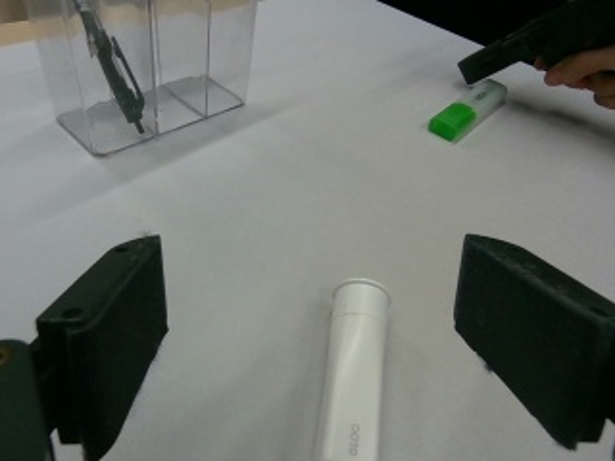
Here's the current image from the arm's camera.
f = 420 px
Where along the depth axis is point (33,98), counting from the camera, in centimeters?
27.7 cm

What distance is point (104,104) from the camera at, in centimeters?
22.7 cm

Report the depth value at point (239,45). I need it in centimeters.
28.0 cm

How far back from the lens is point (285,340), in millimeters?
185 mm

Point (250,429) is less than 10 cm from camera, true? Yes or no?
No

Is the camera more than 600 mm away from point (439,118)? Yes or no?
No

